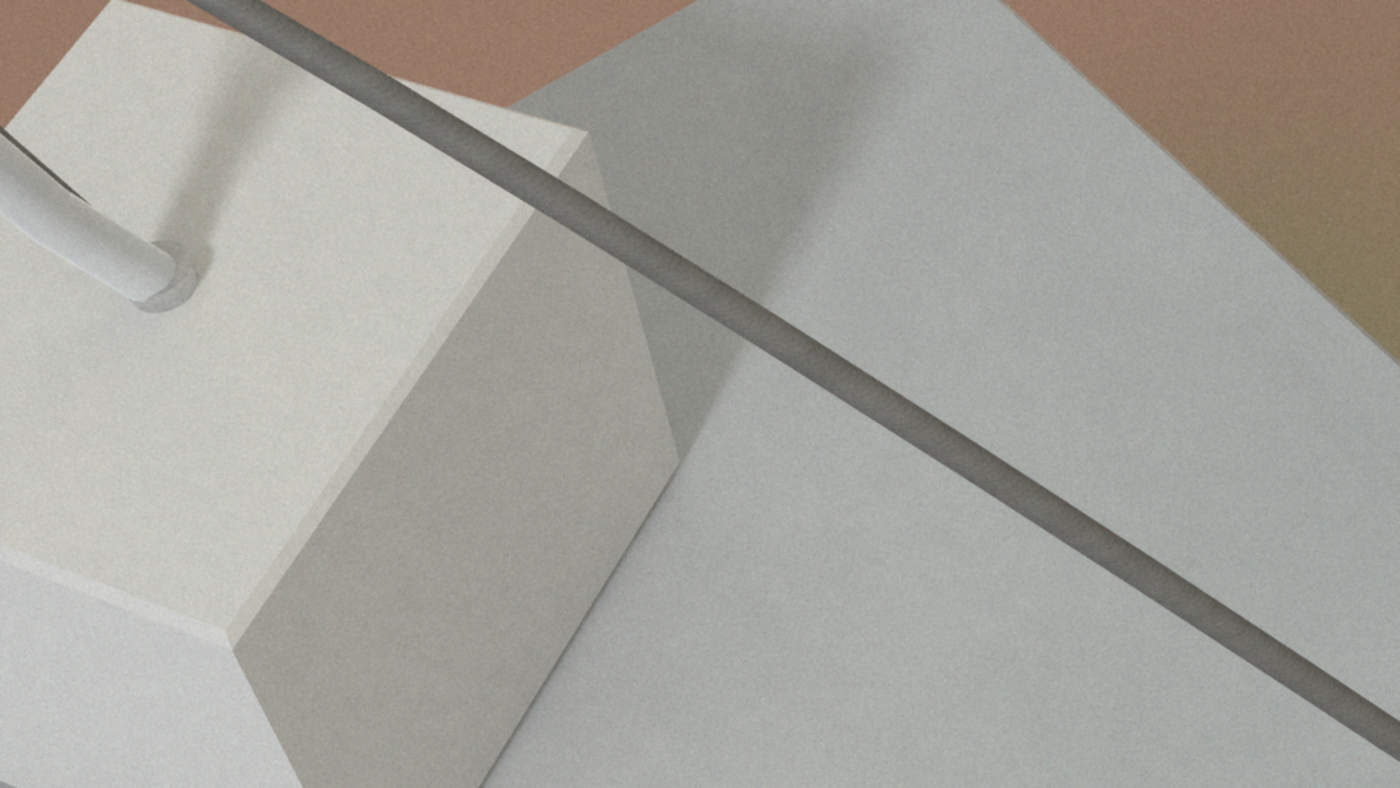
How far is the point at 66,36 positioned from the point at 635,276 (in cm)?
126.2

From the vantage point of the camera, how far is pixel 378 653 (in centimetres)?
54.4

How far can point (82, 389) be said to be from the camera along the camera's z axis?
1.761 feet

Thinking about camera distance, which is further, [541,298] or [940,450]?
[541,298]

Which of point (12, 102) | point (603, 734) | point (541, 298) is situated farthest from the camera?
point (12, 102)

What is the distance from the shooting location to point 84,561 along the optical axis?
512 millimetres

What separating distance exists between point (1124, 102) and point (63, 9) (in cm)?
68.1

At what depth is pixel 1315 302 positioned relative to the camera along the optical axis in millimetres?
642

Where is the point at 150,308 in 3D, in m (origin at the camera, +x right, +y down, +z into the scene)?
(-0.101, -0.016, 0.545)

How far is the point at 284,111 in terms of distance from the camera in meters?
0.573

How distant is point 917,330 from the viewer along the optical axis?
0.655 metres

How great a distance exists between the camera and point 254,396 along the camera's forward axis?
0.529 meters

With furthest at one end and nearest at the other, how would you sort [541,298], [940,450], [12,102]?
[12,102] > [541,298] > [940,450]

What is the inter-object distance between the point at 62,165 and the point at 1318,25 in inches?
48.57

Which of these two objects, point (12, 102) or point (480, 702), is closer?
point (480, 702)

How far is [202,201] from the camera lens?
56.2cm

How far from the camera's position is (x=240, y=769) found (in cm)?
54.1

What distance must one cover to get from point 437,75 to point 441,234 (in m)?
1.258

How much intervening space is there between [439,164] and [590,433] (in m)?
0.070

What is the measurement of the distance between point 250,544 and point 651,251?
0.157 meters

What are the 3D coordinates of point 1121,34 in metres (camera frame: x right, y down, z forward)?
(0.245, -0.209, 1.718)

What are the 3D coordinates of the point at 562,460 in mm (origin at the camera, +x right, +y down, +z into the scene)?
(-27, 13, 589)

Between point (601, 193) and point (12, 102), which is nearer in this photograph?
point (601, 193)
